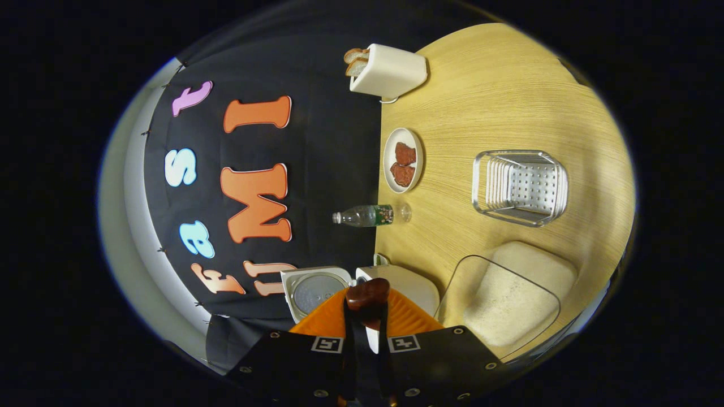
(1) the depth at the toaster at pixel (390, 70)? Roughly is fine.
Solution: 29 cm
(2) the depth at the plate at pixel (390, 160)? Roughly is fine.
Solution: 59 cm
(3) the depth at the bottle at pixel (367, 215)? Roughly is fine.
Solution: 48 cm
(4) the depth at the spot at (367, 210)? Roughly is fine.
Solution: 48 cm
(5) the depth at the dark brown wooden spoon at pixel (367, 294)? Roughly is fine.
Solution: 11 cm
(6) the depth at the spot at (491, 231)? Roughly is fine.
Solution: 26 cm
